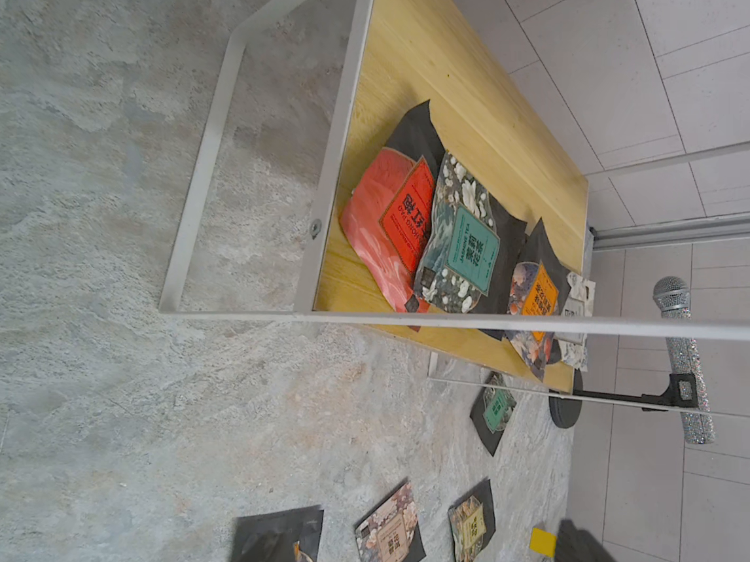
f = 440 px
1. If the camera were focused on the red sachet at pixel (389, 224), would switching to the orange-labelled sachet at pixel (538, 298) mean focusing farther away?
yes
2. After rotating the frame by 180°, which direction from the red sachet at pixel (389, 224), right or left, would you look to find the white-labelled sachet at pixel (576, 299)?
left
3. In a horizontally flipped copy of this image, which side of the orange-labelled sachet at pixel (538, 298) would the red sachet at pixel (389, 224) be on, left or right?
right
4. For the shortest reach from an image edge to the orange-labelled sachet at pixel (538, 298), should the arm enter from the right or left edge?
right
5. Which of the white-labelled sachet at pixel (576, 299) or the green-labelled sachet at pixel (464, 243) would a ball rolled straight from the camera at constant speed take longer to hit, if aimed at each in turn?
the white-labelled sachet
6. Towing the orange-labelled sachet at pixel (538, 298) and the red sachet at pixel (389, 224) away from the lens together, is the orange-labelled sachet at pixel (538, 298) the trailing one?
no
